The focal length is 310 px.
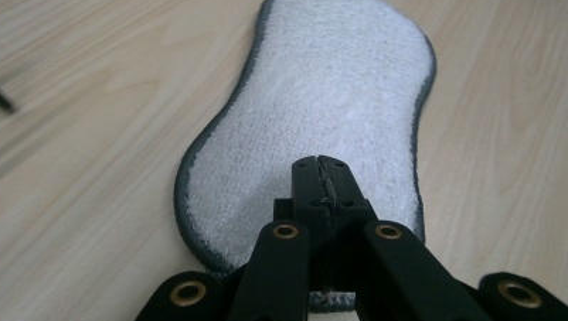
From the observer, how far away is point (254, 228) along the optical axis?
103mm

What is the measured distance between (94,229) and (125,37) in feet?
0.317

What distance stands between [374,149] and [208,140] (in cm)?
7.6

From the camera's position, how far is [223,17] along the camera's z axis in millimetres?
171

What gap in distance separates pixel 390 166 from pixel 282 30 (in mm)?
92

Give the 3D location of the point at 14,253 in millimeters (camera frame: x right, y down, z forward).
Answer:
(-93, 33, 108)

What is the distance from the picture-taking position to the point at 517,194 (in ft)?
0.495

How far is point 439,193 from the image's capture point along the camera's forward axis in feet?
0.474

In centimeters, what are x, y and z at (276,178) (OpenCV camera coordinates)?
(-0.3, 0.7, 11.6)

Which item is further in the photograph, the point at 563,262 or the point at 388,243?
the point at 563,262

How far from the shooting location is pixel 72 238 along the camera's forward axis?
11.3cm

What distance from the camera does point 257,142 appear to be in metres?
0.137

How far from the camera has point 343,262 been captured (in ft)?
0.263

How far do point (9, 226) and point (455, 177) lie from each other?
188 mm

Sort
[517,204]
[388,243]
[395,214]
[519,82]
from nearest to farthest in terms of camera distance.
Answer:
[388,243], [395,214], [517,204], [519,82]

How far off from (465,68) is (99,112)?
0.656 ft

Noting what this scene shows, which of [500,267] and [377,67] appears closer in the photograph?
[500,267]

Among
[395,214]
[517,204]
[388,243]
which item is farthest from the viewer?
[517,204]

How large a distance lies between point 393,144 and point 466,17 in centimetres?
13.1

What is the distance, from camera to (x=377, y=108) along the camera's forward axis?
0.500 ft

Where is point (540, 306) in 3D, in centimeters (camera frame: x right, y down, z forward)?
(4.4, 2.5, 5.1)

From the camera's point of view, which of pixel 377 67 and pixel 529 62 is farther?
pixel 529 62

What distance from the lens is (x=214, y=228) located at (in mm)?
117
